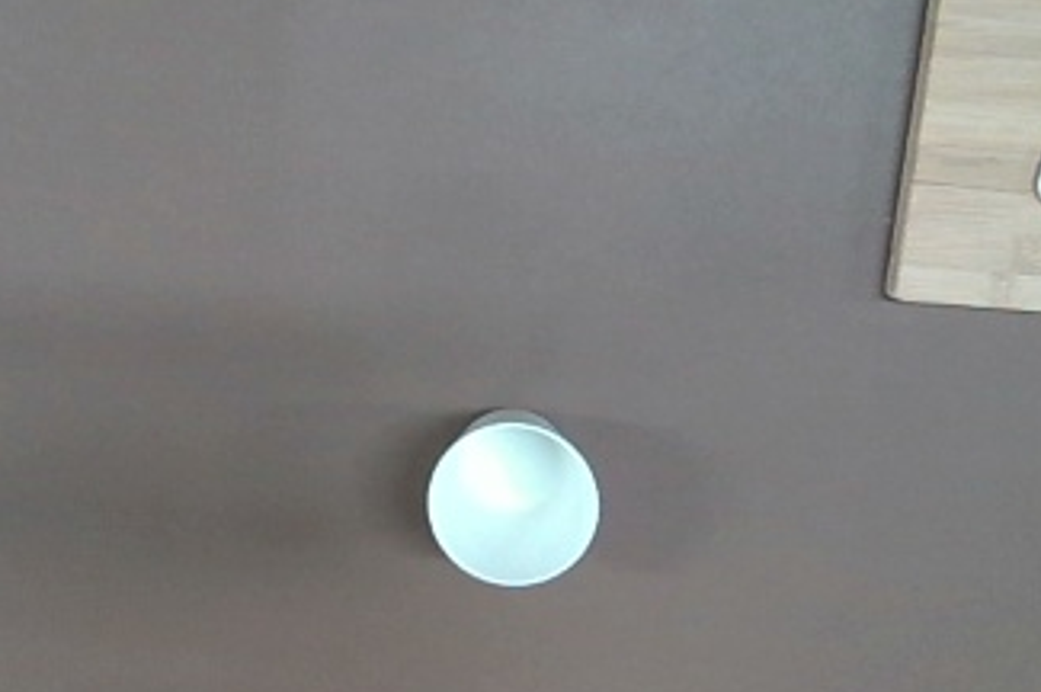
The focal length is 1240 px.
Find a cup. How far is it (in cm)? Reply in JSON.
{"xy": [517, 491], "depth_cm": 60.1}
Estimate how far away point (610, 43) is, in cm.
58.5
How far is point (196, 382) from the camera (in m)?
0.64
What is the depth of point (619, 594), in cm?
64.4
